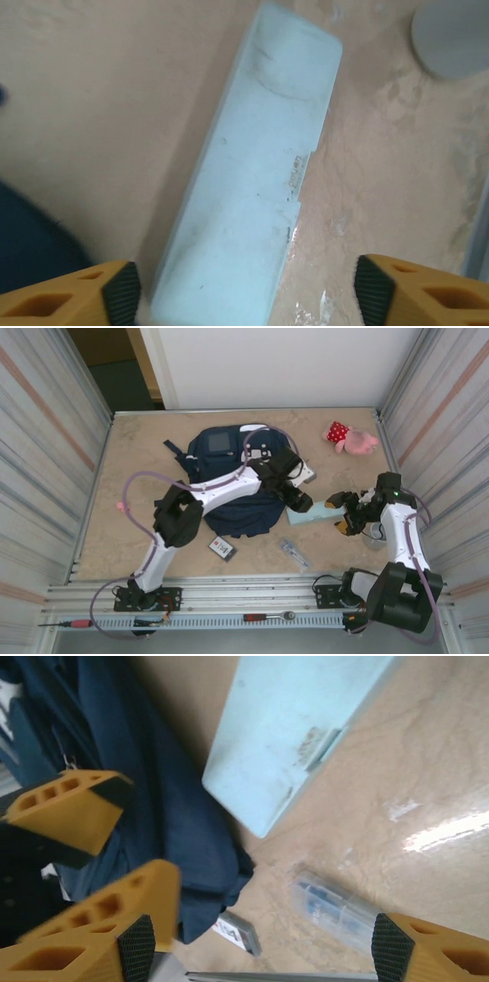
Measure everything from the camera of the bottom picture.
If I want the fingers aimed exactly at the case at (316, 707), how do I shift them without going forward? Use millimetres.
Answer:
right: 23, up: 49
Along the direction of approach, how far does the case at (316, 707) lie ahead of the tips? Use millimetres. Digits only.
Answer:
82
